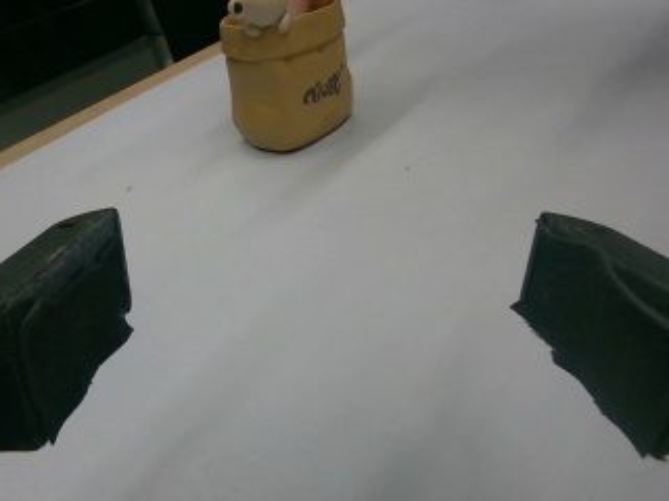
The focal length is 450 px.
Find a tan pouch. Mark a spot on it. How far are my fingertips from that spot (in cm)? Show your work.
Where the fingertips would meet: at (333, 276), depth ≈ 11.2 cm
Tan pouch: at (287, 67), depth ≈ 26.3 cm
Forward = object depth - fingertip depth = 26.3 - 11.2 = 15.1 cm
Right of the fingertips ≈ -1.2 cm
Down from the fingertips ≈ -11.2 cm
Distance = √(forward² + right² + down²) = √(15.1² + (-1.2)² + (-11.2)²) = 18.8 cm
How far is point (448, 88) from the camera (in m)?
0.32
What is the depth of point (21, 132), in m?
1.51
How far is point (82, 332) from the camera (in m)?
0.08
